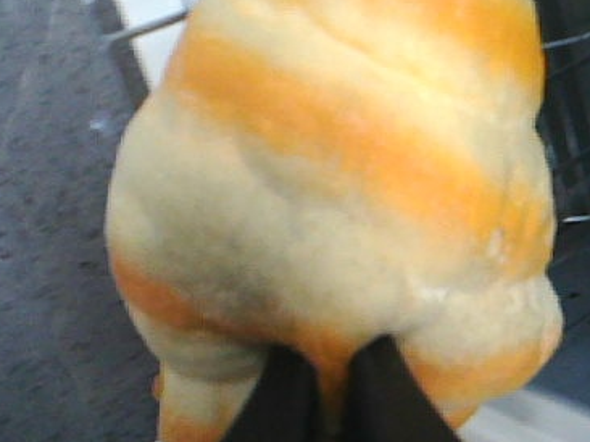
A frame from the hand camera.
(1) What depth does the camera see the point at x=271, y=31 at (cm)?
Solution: 10.6 cm
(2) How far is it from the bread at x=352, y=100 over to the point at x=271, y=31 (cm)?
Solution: 1.5 cm
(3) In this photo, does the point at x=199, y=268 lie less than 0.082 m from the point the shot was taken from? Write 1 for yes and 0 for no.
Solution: 0
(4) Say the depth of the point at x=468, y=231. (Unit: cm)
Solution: 10.6 cm
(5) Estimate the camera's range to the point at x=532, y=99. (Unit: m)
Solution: 0.116 m
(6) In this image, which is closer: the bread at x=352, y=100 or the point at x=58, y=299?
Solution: the bread at x=352, y=100
